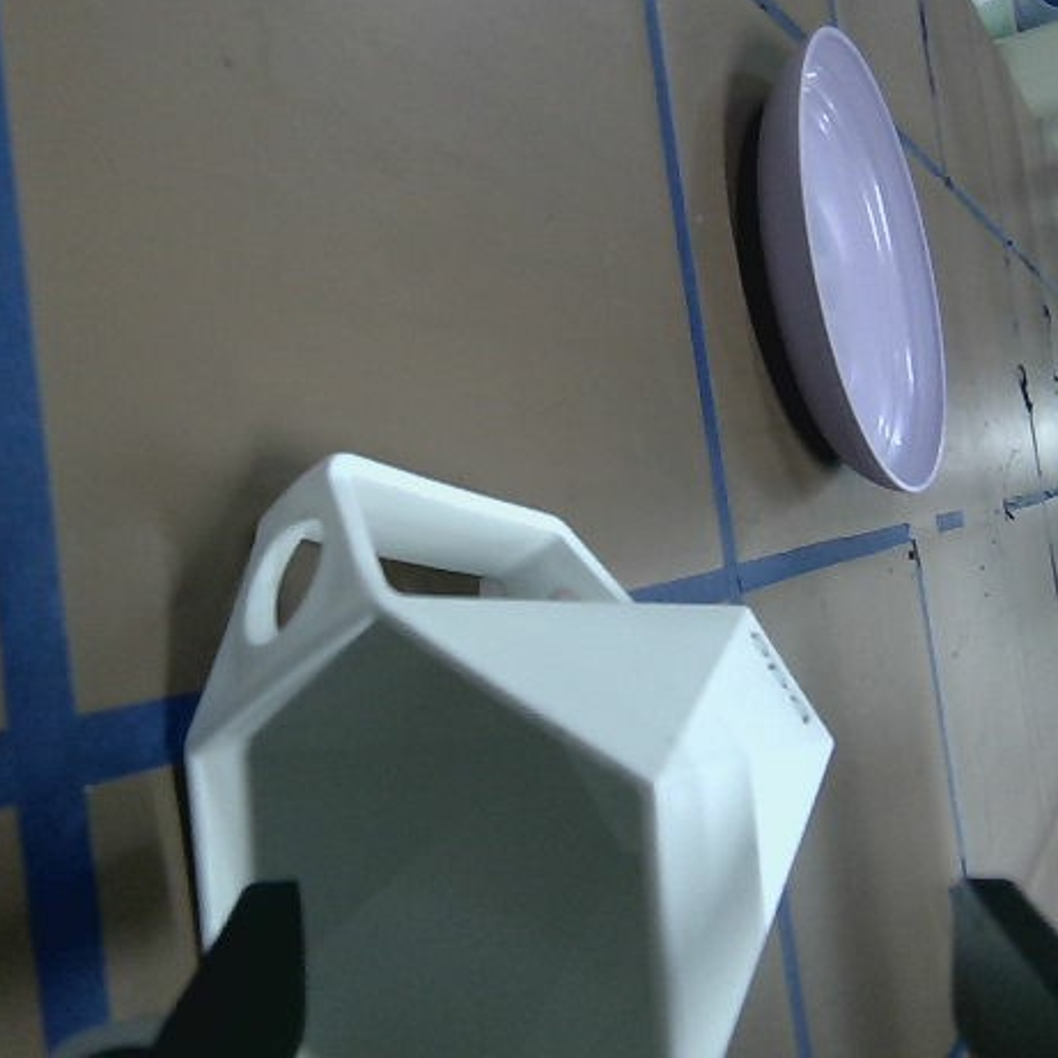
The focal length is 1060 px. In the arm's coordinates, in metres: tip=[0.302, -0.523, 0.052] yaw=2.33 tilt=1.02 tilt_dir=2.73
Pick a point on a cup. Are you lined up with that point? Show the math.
Cup: at (499, 806)
Where the gripper would land if lowered vertically: (632, 892)
Offset right in the picture ≈ -0.037 m
Offset up in the picture ≈ 0.015 m
Picture right, in the arm's axes = (cos(yaw), sin(yaw)) = (cos(2.33), sin(2.33)) = (-0.688, 0.725)
Picture up, in the arm's axes = (-sin(yaw), cos(yaw)) = (-0.725, -0.688)
Move = offset right × picture right + offset up × picture up = -0.037 × (-0.688, 0.725) + 0.015 × (-0.725, -0.688) = (0.015, -0.037) m
New position = tip + move = (0.302, -0.523) + (0.015, -0.037) = (0.317, -0.560) m
Length of the move = √(0.015² + (-0.037)²) = 0.040 m
Lined up (within 0.02 m)? 0.040 ≥ 0.02, so no
